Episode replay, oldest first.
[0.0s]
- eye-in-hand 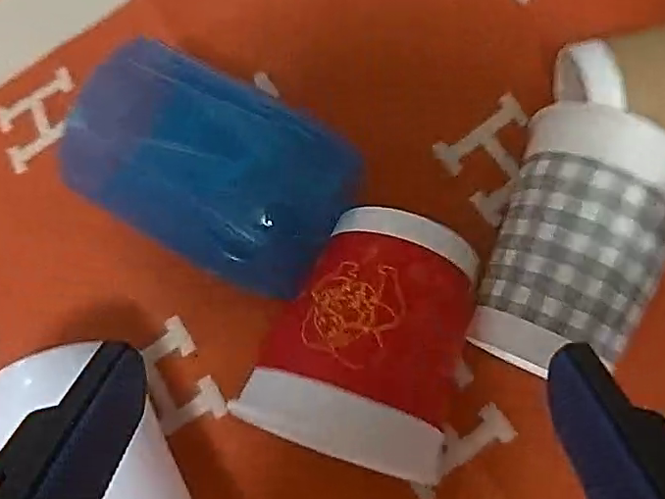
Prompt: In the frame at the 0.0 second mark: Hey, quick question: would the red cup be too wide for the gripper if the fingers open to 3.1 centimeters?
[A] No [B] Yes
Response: B

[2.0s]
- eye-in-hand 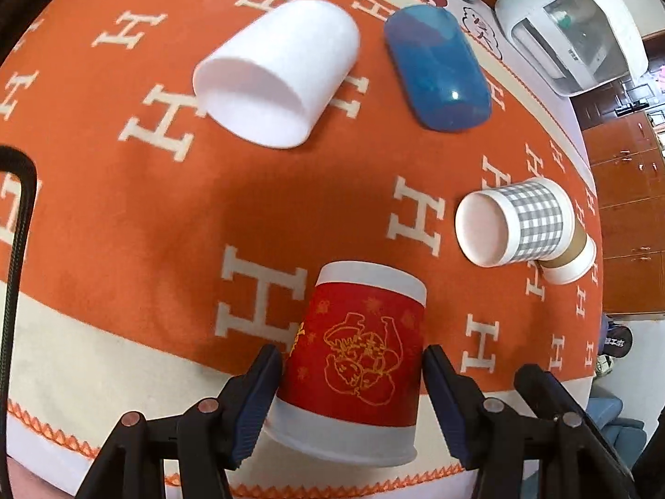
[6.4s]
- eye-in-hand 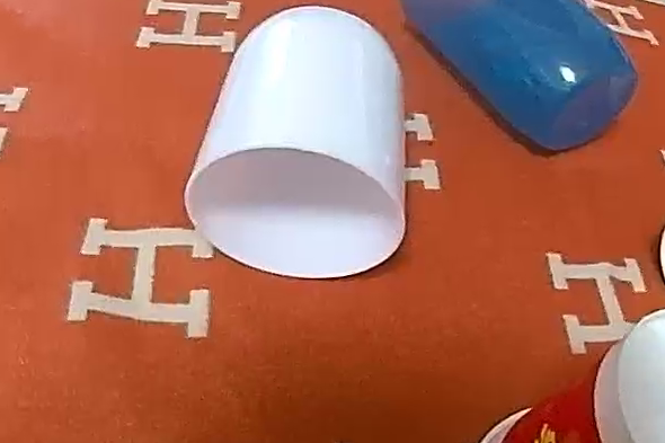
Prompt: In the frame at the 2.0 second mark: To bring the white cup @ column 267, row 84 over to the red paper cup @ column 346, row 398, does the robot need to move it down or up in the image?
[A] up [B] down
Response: B

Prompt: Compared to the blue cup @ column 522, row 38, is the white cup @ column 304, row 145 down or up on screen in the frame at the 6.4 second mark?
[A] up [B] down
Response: B

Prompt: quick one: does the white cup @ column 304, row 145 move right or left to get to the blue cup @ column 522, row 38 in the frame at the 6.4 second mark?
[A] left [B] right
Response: B

